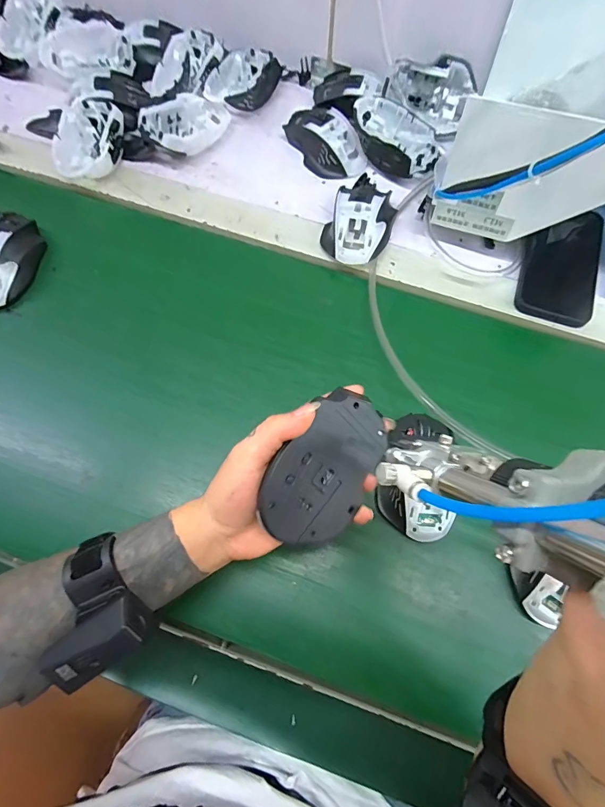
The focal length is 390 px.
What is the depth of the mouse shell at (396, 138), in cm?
47.6
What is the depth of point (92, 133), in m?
0.457
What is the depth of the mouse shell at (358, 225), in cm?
44.6
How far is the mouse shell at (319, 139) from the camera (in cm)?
48.4
